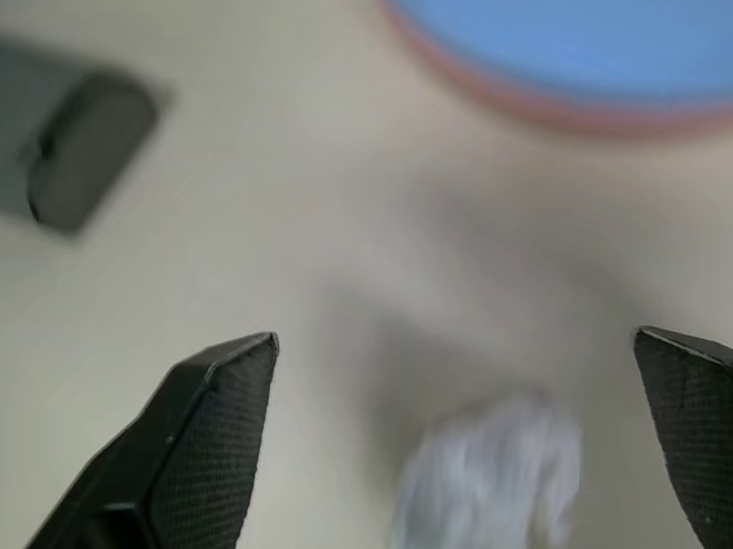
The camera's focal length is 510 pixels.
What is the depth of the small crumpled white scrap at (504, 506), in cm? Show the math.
Actual span ≈ 4.4 cm
Opposite edges: (401, 481), (567, 521)
Span in pixels = √((567 − 401)² + (521 − 481)²) = 171 px
Distance from the camera = focal length × actual span / span in pixels = 510 × 4.4 / 171 = 13.1 cm
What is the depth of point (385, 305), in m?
0.17
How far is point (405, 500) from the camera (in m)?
0.14
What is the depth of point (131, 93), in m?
0.19
